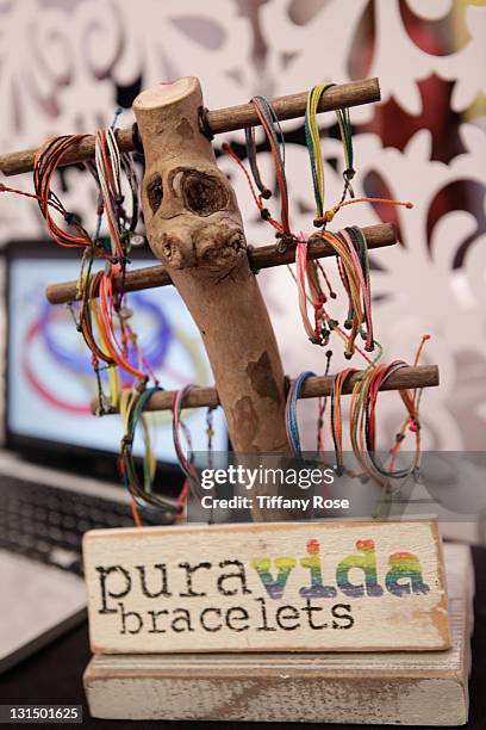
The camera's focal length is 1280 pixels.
- What would a ruler say the wooden dowel rod at (257, 261) is, lengthwise?
1: 10.0 in
2: 19.2 in
3: 5.2 in
- 1
- Looking at this photo, what's the depth of the wooden dowel rod at (257, 261)?
1: 36.1 in
2: 76.4 in
- 1
- Please, the length of the wooden sign?
1: 2.9 in
2: 10.1 in
3: 5.4 in
- 2
